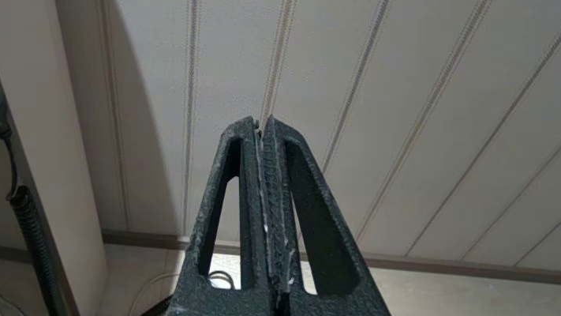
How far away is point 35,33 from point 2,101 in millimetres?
127

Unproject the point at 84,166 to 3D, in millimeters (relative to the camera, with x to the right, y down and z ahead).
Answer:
(-332, 14, 811)

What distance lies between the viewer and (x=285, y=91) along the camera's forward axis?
2.543 feet

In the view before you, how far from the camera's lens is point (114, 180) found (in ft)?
3.246

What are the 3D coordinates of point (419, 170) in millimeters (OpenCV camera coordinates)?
(229, 21, 890)

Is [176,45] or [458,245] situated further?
[458,245]

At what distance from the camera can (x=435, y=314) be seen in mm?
1134

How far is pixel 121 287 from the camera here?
3.583 feet

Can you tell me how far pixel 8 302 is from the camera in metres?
1.026

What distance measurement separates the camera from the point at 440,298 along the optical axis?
1156 millimetres

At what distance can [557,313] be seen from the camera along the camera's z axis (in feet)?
3.845

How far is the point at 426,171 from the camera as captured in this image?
88.8 centimetres

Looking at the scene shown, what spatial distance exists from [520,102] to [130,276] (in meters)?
0.840

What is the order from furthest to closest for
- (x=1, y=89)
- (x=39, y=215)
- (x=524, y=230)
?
(x=524, y=230), (x=39, y=215), (x=1, y=89)

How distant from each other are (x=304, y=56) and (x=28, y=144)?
38.8 cm

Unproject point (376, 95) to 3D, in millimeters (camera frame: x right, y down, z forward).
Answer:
(137, -91, 768)

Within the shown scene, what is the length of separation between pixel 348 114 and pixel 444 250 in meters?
0.445

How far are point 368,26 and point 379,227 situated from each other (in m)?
0.492

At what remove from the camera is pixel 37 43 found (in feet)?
1.774

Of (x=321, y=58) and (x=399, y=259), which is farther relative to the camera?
(x=399, y=259)

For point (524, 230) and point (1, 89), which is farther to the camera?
point (524, 230)

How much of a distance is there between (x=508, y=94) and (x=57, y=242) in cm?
66.3

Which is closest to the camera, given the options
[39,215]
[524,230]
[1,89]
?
[1,89]
